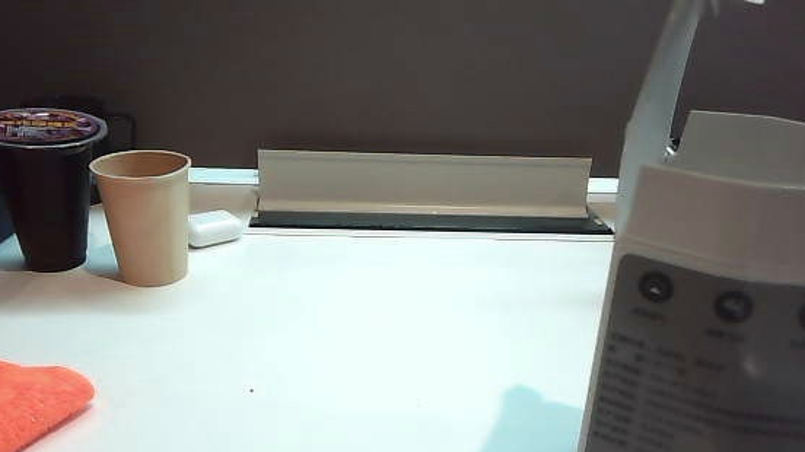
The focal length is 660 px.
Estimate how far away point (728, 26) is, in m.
0.71
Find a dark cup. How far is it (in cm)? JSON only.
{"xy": [41, 145], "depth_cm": 48.3}
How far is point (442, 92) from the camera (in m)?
0.72
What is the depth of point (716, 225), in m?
0.20
